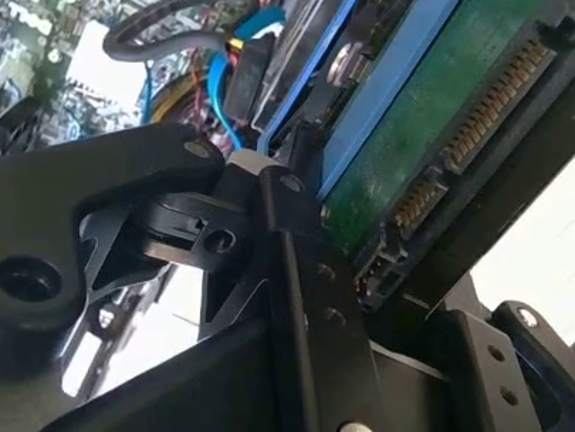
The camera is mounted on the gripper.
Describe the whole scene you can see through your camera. You're looking down into what seems to be opened computer hardware, with black gripper parts filling much of the lower view. On the right is a green board with a black connector holding rows of gold-coloured pins, next to long blue strips. Colourful wires, a thick dark cable and more circuitry are at the upper left, with bright white areas showing through elsewhere.
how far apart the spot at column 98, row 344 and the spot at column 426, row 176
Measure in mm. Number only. 377
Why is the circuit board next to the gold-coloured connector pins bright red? It isn't red; the board beside those pins is green.
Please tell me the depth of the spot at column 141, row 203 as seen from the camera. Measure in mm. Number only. 99
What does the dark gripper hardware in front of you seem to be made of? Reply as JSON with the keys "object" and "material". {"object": "dark gripper hardware", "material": "plastic"}
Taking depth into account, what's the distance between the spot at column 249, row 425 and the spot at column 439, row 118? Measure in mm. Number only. 62
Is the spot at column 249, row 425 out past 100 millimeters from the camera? no
